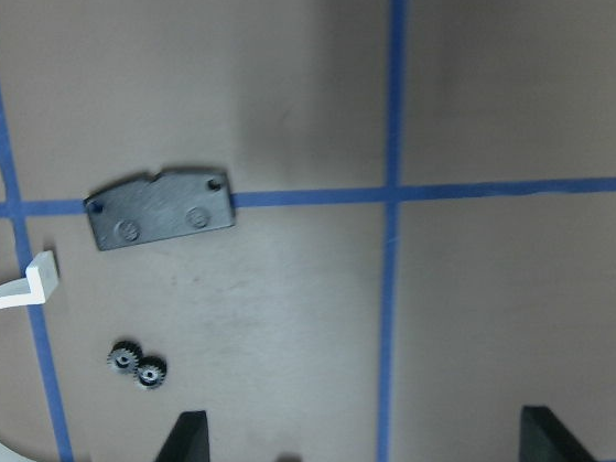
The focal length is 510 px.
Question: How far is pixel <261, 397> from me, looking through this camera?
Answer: About 40.1 cm

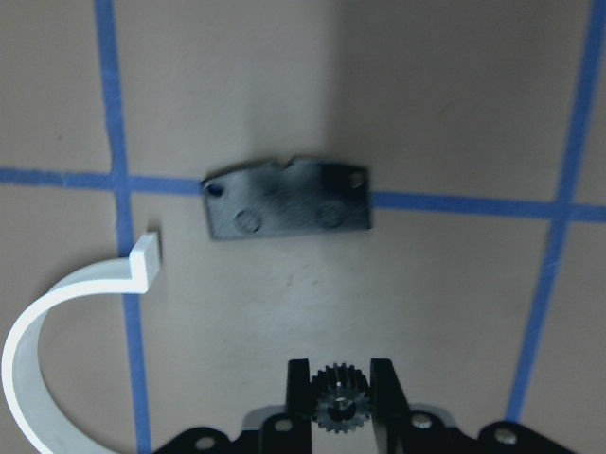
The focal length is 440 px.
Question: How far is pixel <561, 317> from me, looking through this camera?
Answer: About 24.7 cm

